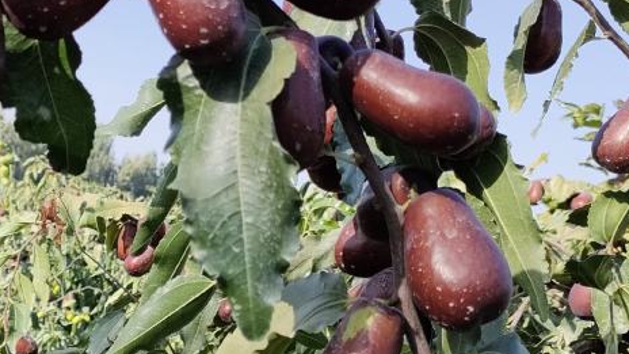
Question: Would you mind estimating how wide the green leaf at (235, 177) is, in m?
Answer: About 0.026m

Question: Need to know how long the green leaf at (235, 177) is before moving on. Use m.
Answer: About 0.061m

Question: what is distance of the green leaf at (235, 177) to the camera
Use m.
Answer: About 0.337m

